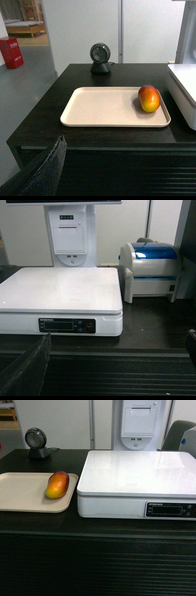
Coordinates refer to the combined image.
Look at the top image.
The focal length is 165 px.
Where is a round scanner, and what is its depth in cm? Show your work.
Location: (100, 58)
Edge pixels: (100, 43), (101, 73)
Size in the image = sqrt((101 - 100)^2 + (73 - 43)^2) = 30 px
Physical size: about 13.3 cm
Depth = focal length * physical size / size in the image = 165 * 13.3 / 30 = 73.2 cm
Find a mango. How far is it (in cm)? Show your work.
Location: (148, 99)
Edge pixels: (140, 103), (159, 94)
Size in the image = sqrt((159 - 140)^2 + (103 - 94)^2) = 21 px
Physical size: about 6.1 cm
Depth = focal length * physical size / size in the image = 165 * 6.1 / 21 = 47.9 cm
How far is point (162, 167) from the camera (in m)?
0.412
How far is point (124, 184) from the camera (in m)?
0.444
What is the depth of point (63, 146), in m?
0.091
